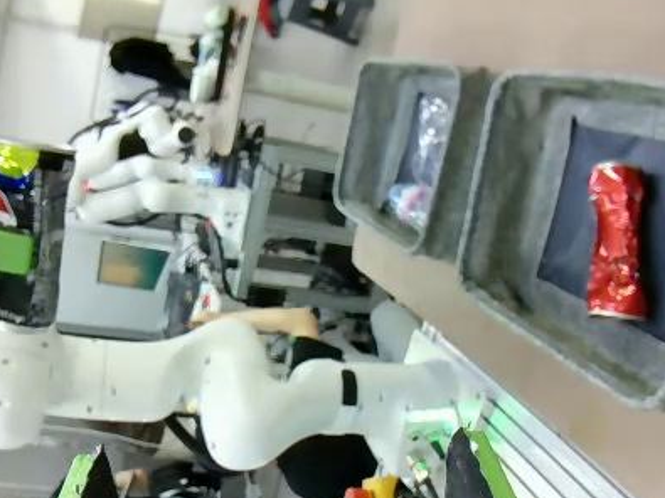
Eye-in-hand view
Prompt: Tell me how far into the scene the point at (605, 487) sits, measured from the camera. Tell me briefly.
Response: The point at (605, 487) appears at a camera distance of 0.63m.

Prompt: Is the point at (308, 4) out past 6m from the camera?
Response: no

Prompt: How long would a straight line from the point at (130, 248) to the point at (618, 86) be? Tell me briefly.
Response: The segment joining the point at (130, 248) and the point at (618, 86) has a length of 2.62m.

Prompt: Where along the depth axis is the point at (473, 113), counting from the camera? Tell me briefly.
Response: Looking through the camera, the point at (473, 113) is about 0.64m away.

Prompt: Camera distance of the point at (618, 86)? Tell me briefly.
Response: From the viewpoint of this photo, the point at (618, 86) is 0.45m away.

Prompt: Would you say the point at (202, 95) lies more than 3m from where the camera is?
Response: no

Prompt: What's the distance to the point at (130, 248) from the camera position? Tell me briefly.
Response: From the lens, the point at (130, 248) is about 2.79m away.

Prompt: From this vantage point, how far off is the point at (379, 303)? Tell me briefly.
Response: Measured from the camera, the point at (379, 303) is 2.58m away.

